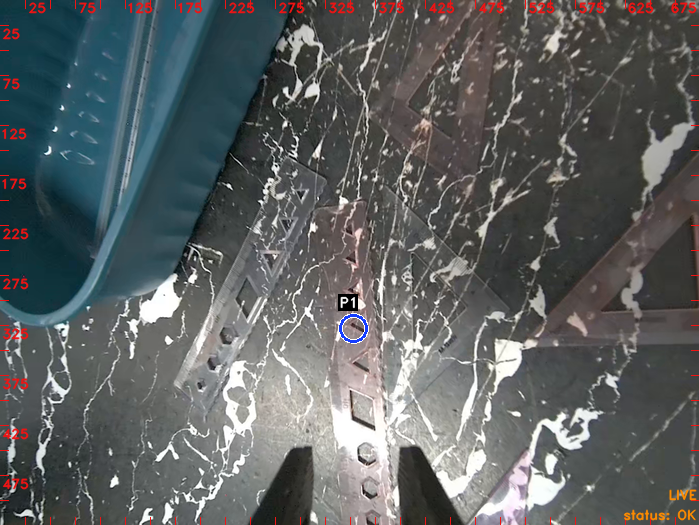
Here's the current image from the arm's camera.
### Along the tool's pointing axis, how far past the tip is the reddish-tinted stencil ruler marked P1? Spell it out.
Ten centimetres.

